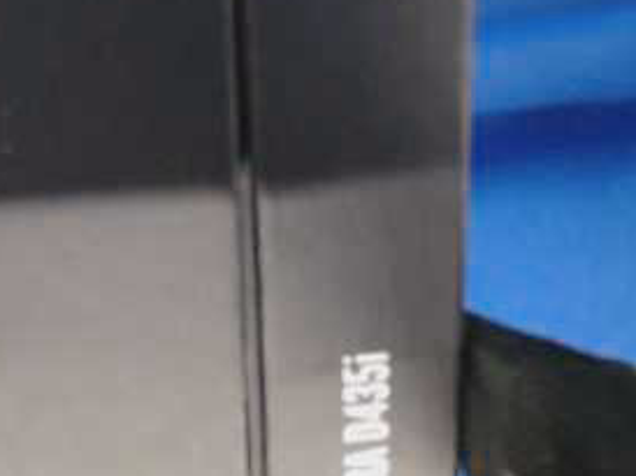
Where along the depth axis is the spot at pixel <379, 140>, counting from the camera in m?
~0.138 m.
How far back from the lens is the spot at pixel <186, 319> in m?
~0.143 m.
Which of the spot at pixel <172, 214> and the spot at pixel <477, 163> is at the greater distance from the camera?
The spot at pixel <477, 163>.
